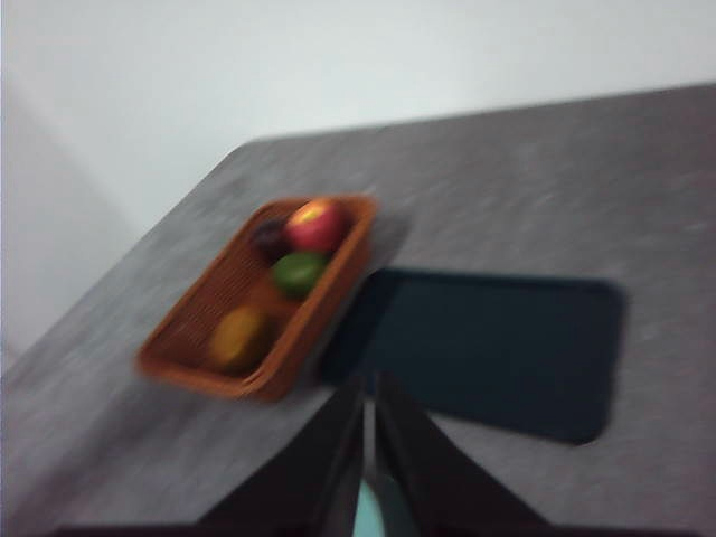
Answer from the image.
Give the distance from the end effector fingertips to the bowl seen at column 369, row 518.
The fingertips are 26.4 centimetres from the bowl seen at column 369, row 518.
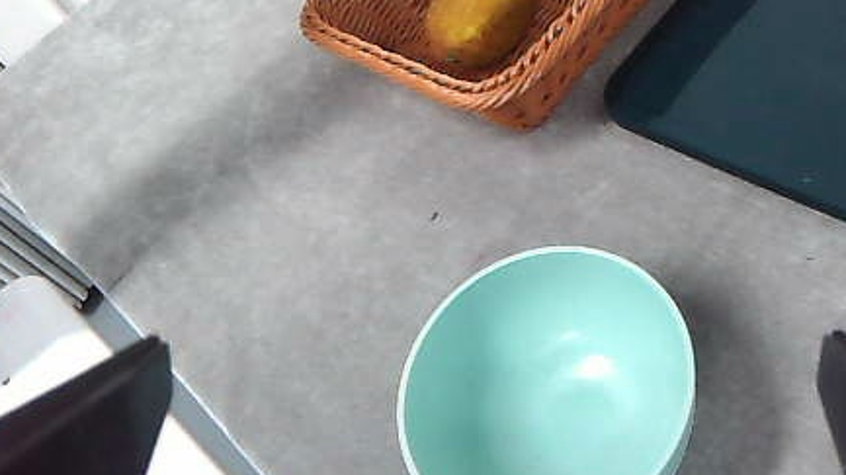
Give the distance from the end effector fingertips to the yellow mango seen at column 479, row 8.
The fingertips are 39.7 centimetres from the yellow mango seen at column 479, row 8.
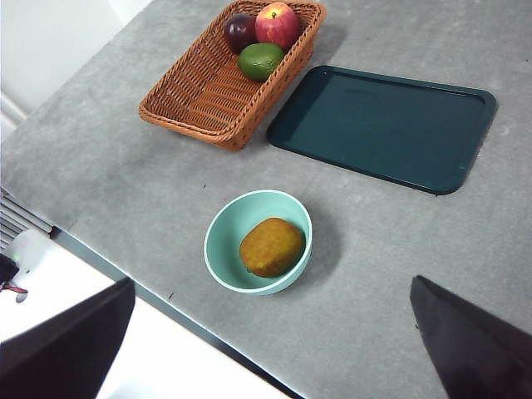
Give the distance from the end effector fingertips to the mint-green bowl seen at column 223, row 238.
The fingertips are 31.1 centimetres from the mint-green bowl seen at column 223, row 238.
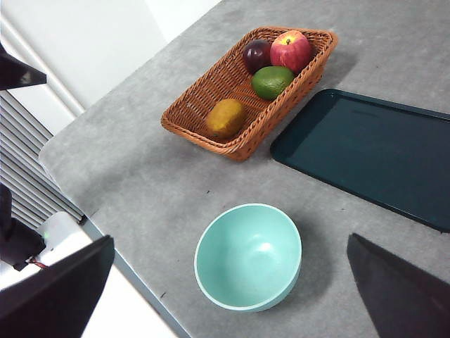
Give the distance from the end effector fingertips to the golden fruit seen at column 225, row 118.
The fingertips are 39.6 centimetres from the golden fruit seen at column 225, row 118.
